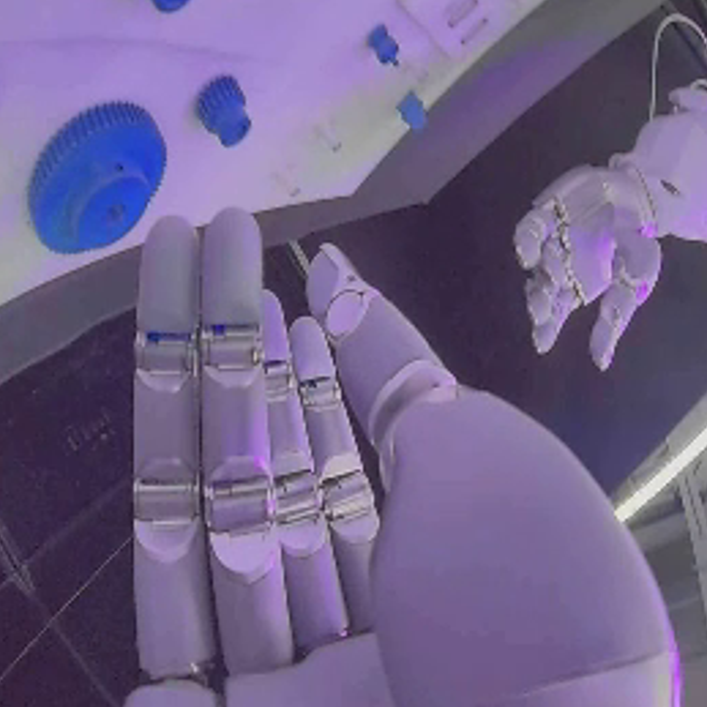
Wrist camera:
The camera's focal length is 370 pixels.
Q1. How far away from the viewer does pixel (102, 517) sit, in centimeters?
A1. 57.1 cm

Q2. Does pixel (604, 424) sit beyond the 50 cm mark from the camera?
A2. yes

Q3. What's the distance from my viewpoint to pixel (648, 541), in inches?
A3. 78.3 in

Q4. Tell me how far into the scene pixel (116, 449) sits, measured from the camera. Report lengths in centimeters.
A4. 63.0 cm

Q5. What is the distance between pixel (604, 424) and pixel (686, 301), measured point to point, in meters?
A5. 0.472 m

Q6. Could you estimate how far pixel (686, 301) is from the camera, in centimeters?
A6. 92.9 cm

